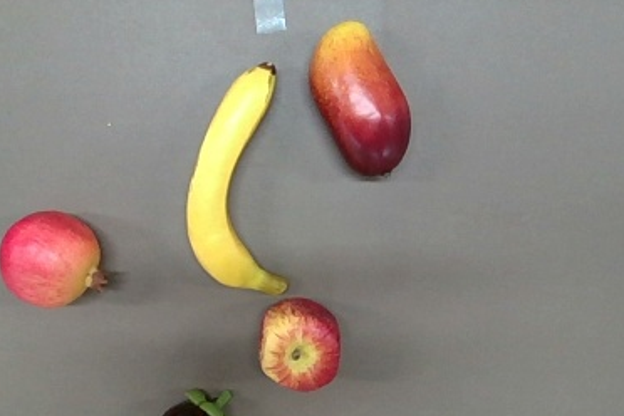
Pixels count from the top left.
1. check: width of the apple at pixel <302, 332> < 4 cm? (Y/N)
N
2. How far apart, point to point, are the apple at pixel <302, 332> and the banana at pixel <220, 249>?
~9.4 cm
